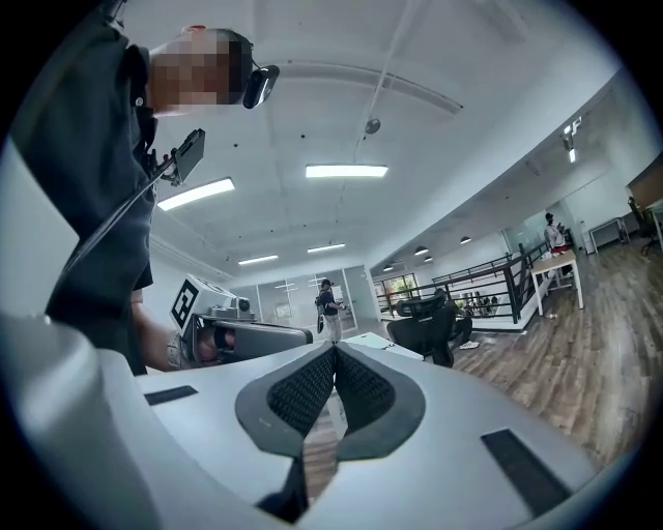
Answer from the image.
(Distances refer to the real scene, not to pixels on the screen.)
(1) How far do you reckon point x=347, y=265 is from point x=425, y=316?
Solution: 15.8 feet.
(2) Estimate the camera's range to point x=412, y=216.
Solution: 10.9 feet.
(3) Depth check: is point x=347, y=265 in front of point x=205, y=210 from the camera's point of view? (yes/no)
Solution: No.
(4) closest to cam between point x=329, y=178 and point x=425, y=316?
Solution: Point x=425, y=316.
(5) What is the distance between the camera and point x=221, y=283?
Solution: 16.1 feet.
